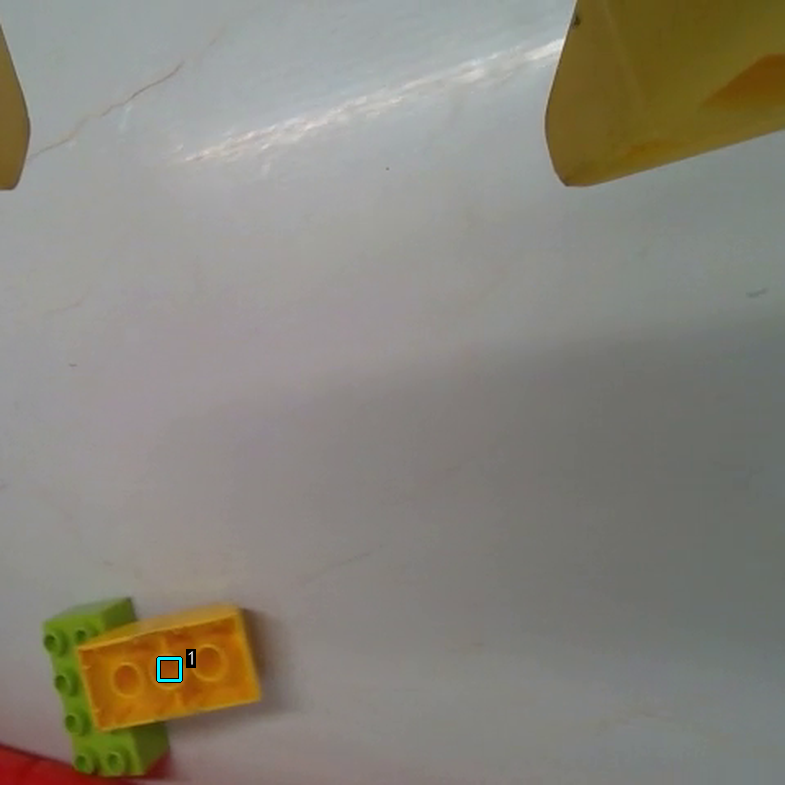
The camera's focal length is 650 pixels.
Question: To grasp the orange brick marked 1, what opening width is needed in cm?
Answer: About 3.5 centimeters across.

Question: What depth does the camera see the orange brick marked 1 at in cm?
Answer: The orange brick marked 1 sits about 23.1 centimeters away.

